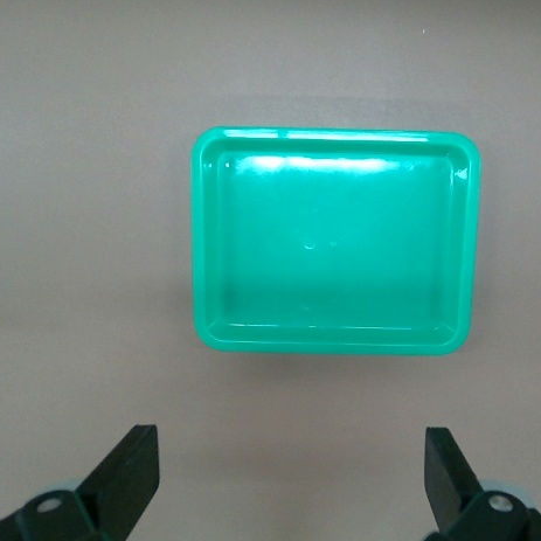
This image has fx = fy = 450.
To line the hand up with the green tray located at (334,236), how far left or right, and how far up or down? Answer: Right by 26mm / up by 63mm.
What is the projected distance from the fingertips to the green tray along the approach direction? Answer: Around 396mm.
